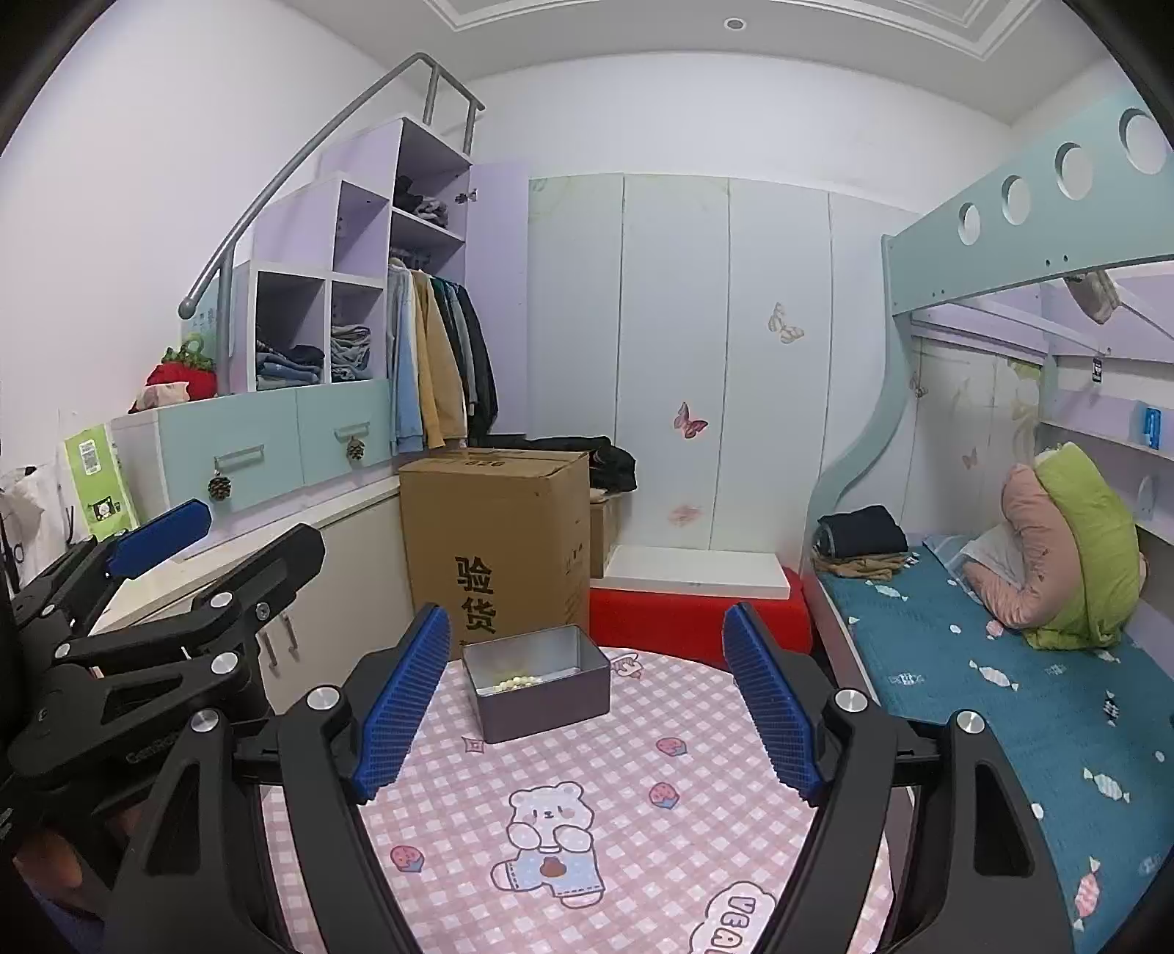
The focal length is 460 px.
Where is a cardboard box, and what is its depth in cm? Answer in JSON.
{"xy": [605, 511], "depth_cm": 150.3}
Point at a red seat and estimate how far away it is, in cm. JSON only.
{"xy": [674, 624], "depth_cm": 145.4}
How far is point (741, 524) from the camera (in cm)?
170.3
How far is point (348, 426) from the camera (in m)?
1.074
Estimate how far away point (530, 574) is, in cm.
111.6
